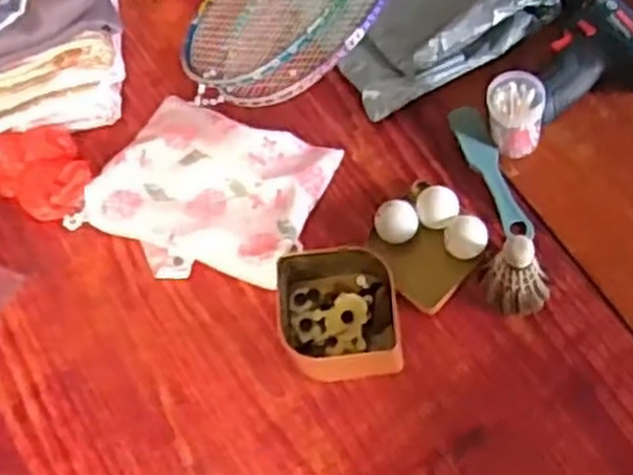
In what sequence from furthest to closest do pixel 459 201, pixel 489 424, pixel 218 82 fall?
1. pixel 218 82
2. pixel 459 201
3. pixel 489 424

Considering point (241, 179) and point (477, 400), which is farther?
point (241, 179)

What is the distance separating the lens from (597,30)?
31.39 inches

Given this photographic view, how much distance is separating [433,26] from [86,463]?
527 millimetres

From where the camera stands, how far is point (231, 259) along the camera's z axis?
790 mm

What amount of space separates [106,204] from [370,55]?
28.8 cm

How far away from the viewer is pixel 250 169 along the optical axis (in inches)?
31.63

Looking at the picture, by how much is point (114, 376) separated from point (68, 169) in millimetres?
208

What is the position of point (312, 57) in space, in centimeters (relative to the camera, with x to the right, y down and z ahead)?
(-0.3, -17.3, 80.6)

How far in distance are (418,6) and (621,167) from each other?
0.284 m

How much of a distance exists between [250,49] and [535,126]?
30.7cm

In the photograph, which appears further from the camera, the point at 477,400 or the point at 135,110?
the point at 135,110

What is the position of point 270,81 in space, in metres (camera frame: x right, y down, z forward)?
(-0.042, -0.150, 0.813)

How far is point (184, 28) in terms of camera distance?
0.930m

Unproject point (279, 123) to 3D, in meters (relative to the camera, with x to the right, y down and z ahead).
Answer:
(-0.037, -0.119, 0.879)

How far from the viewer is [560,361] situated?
0.708 meters

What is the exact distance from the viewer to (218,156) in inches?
32.01

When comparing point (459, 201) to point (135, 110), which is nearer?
point (459, 201)

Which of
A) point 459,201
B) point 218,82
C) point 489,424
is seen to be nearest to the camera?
point 489,424

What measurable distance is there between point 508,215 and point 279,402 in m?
0.263

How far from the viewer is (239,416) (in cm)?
74.0

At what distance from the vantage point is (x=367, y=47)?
2.744ft

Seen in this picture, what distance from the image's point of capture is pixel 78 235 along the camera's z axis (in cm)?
84.2
